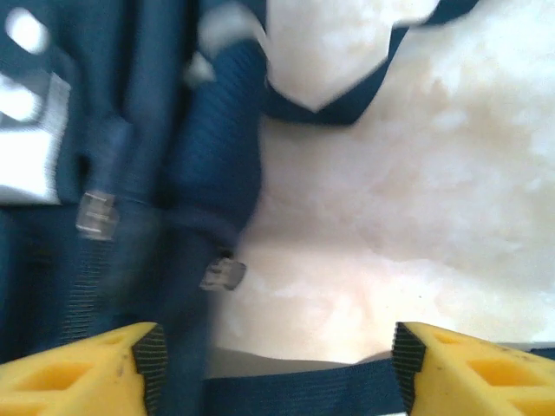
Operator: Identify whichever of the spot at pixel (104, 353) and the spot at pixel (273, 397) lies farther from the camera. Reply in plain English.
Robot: Of the pair the spot at pixel (104, 353) and the spot at pixel (273, 397), the one farther out is the spot at pixel (273, 397).
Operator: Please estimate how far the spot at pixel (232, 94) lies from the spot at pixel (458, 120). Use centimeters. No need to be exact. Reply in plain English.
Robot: As the crow flies, the spot at pixel (232, 94) to the spot at pixel (458, 120) is 13 cm.
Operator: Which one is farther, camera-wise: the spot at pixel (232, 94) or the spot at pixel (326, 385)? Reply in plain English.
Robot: Of the spot at pixel (232, 94) and the spot at pixel (326, 385), the one with the larger depth is the spot at pixel (326, 385).
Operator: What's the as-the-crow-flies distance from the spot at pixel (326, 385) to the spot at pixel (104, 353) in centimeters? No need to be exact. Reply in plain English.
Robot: The spot at pixel (326, 385) and the spot at pixel (104, 353) sit about 12 cm from each other.
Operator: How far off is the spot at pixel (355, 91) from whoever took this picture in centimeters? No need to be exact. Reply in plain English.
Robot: In camera coordinates, the spot at pixel (355, 91) has a depth of 21 cm.
